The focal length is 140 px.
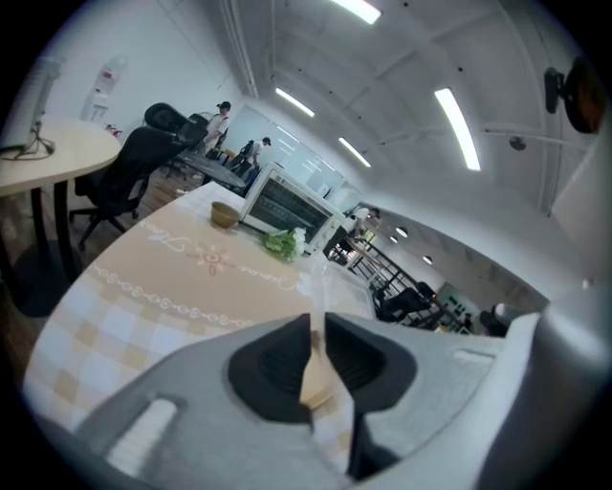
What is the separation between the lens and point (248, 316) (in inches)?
9.77

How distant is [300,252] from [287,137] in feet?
15.606

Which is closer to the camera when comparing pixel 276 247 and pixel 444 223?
pixel 276 247

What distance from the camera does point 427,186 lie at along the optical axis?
3081 millimetres

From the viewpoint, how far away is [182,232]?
29.1 centimetres

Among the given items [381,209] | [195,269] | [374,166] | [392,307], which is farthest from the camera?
[374,166]

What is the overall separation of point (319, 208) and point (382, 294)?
2216 mm

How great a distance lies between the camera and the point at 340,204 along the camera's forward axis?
521.0 centimetres

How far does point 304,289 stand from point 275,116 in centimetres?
516.1

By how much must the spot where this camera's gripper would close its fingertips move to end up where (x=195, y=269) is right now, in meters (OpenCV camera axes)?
(-0.247, 0.004, 0.138)

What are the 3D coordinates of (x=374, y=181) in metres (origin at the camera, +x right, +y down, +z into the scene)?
(2.394, -2.305, 5.057)

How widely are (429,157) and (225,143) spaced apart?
571.0 cm

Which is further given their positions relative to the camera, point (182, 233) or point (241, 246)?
point (241, 246)

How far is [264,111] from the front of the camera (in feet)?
11.151

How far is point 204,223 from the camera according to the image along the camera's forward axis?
382mm

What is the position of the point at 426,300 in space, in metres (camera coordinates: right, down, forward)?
(1.537, 0.798, 1.549)

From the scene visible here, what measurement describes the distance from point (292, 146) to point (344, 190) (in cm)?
236.2

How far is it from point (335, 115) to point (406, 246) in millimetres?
5592

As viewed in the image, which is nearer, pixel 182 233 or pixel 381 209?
pixel 182 233

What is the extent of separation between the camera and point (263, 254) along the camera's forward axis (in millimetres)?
475

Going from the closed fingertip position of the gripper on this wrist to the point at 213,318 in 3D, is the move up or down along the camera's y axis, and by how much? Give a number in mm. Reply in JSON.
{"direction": "down", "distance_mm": 76}

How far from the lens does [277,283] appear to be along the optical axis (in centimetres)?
39.4

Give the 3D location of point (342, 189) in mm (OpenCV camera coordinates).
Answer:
(1120, -1900, 4996)

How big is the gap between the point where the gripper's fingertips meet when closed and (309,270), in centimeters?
49.2

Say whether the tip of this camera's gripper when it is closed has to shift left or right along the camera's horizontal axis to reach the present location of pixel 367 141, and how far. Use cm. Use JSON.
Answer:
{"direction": "right", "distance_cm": 172.1}

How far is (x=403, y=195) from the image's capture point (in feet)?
12.128

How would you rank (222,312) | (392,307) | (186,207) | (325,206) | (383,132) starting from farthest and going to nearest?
1. (383,132)
2. (392,307)
3. (325,206)
4. (186,207)
5. (222,312)
